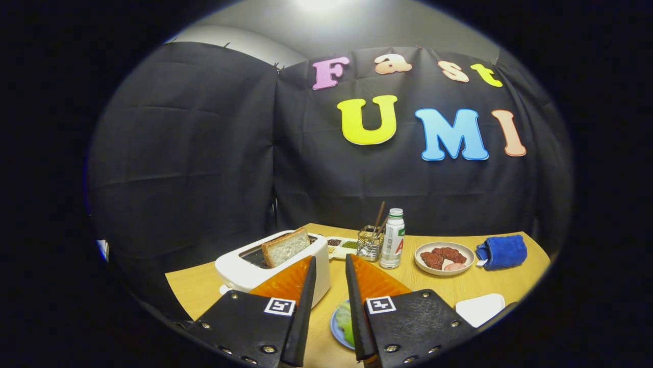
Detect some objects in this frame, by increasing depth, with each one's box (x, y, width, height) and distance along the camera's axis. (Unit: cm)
white toaster: [215, 230, 116, 78], 20.1 cm
bread slice: [261, 227, 49, 41], 25.3 cm
red meat patty: [420, 252, 24, 18], 39.2 cm
red meat patty: [432, 247, 35, 17], 41.2 cm
white bottle: [380, 209, 25, 60], 42.1 cm
metal wire basket: [357, 225, 27, 37], 50.9 cm
white tray: [326, 237, 31, 23], 53.3 cm
colorful foam letter: [415, 108, 74, 52], 55.7 cm
colorful foam letter: [337, 95, 60, 50], 80.3 cm
colorful foam letter: [313, 57, 36, 33], 83.9 cm

